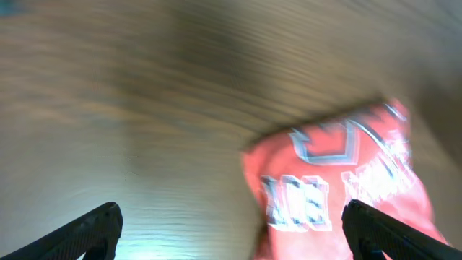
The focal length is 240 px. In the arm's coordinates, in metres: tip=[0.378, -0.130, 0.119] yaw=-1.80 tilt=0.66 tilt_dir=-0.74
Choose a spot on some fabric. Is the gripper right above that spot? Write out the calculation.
Fabric: at (333, 162)
Where the gripper would land: (180, 180)
Gap right in the image ≈ 0.148 m
Gap up in the image ≈ 0.018 m
Image right, in the arm's axes = (cos(yaw), sin(yaw)) = (cos(-1.80), sin(-1.80)) = (-0.227, -0.974)
Image up, in the arm's axes = (-sin(yaw), cos(yaw)) = (0.974, -0.227)
Move = gap right · image right + gap up · image up = 0.148 · (-0.227, -0.974) + 0.018 · (0.974, -0.227) = (-0.016, -0.148) m
Goal = tip + move = (0.378, -0.130) + (-0.016, -0.148) = (0.362, -0.278) m
Distance to move = √((-0.016)² + (-0.148)²) = 0.149 m
Lined up (within 0.02 m)? 0.149 ≥ 0.02, so no
